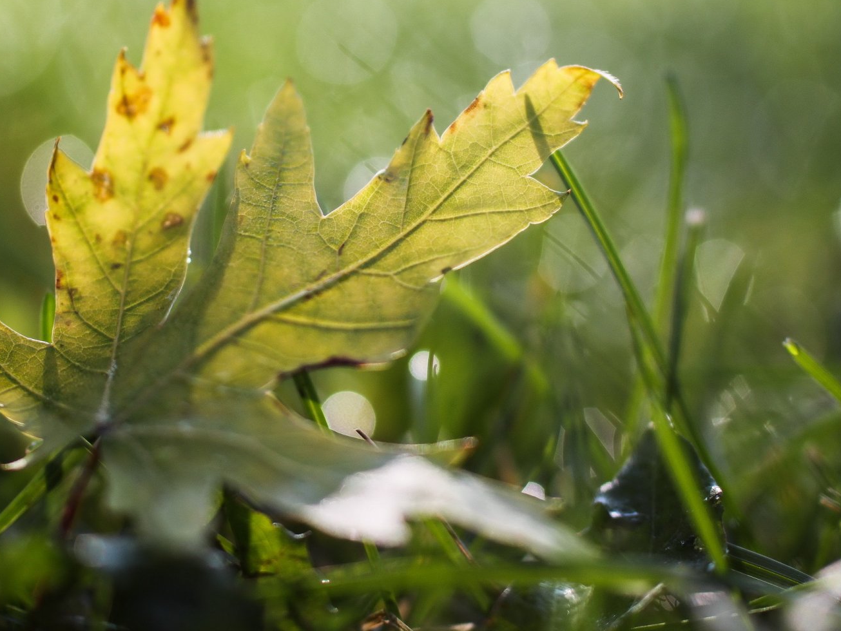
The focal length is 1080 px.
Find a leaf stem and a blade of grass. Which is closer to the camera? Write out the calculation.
Leaf stem: pixel (78, 490), depth ≈ 10.4 cm
Blade of grass: pixel (650, 375), depth ≈ 14.4 cm
Comparison: 10.4 < 14.4
Closer: leaf stem
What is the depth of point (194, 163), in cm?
10.9
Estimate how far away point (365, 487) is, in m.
0.097
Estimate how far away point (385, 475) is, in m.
0.098
